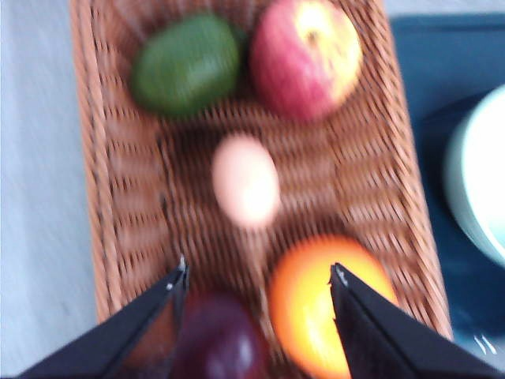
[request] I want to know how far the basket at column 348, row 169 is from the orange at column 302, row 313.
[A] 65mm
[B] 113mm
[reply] B
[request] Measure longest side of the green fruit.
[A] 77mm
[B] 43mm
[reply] A
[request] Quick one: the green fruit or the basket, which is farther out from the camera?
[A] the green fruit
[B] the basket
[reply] B
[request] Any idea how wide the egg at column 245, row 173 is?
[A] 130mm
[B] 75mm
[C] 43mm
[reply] C
